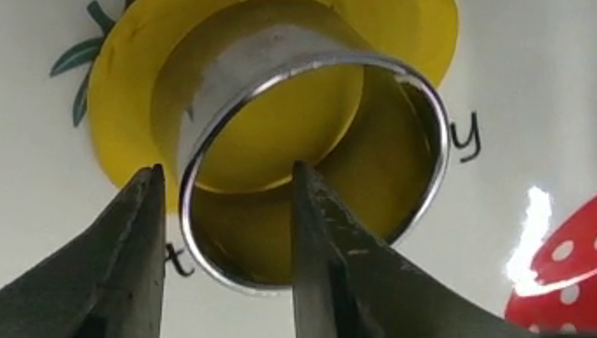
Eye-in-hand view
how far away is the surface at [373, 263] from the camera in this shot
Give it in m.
0.099
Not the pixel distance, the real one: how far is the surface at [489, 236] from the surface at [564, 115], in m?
0.044
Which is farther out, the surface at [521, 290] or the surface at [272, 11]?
surface at [521, 290]
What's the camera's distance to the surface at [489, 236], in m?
0.245
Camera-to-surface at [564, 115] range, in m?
0.229
